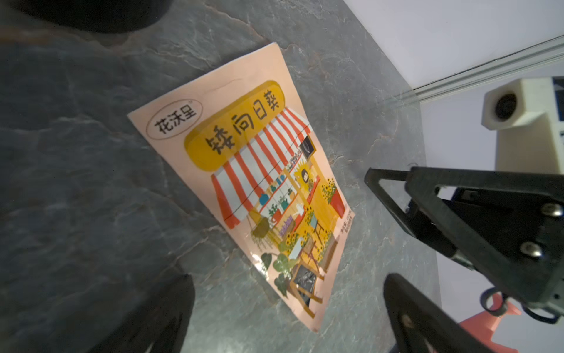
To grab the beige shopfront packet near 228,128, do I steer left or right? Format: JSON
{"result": "left"}
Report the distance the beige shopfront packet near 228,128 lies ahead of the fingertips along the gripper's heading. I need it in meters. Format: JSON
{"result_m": 0.057}
